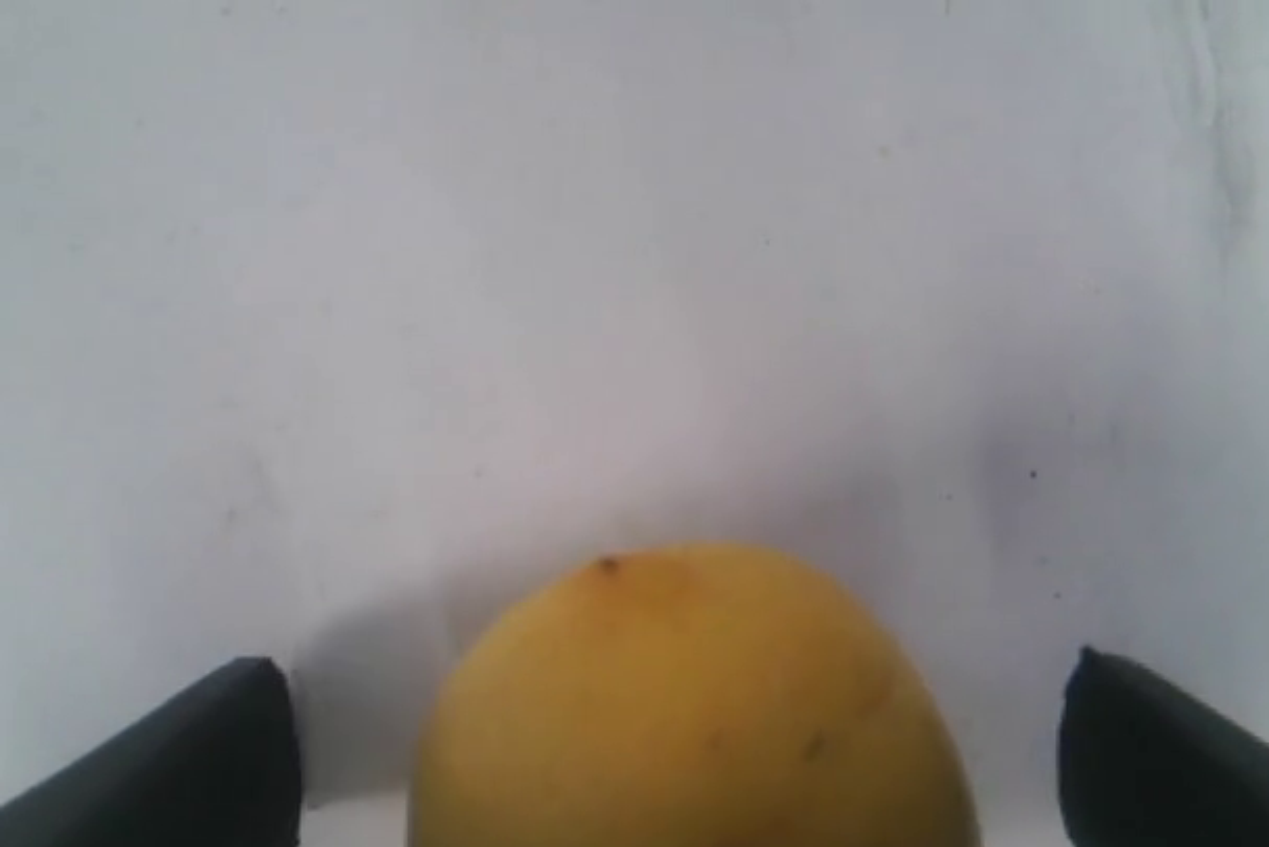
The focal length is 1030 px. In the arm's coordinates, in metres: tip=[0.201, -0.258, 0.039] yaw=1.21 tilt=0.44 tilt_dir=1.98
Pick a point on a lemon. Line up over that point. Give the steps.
Lemon: at (701, 785)
Where the gripper would land: (679, 730)
Gap right in the image: about -0.011 m, ignoring height (the point only appears right of the landing spot because of the viewpoint)
Gap up in the image: about 0.007 m, ignoring height (the point only appears below the landing spot because of the viewpoint)
Image right, in the arm's axes = (cos(yaw), sin(yaw)) = (cos(1.21), sin(1.21)) = (0.353, 0.936)
Image up, in the arm's axes = (-sin(yaw), cos(yaw)) = (-0.936, 0.353)
Move = gap right * image right + gap up * image up = -0.011 * (0.353, 0.936) + 0.007 * (-0.936, 0.353) = (-0.010, -0.008) m
Target = tip + move = (0.201, -0.258) + (-0.010, -0.008) = (0.191, -0.266) m
Distance to move = sqrt((-0.010)^2 + (-0.008)^2) = 0.013 m
Lined up before moving (within 0.02 m)? 0.013 < 0.02, so yes
